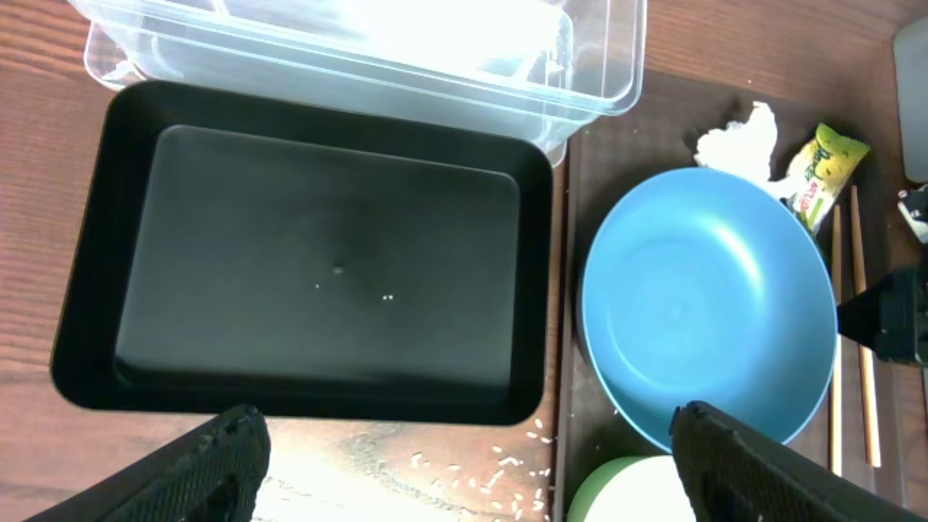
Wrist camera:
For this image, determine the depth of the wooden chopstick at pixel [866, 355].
~39.5 cm

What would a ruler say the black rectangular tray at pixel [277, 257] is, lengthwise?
~27.3 cm

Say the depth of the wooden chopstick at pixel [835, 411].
~38.0 cm

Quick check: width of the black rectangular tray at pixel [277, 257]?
~19.5 cm

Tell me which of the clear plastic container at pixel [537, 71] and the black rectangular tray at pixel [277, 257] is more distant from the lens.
the clear plastic container

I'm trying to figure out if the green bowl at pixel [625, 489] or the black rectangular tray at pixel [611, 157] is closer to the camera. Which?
the green bowl

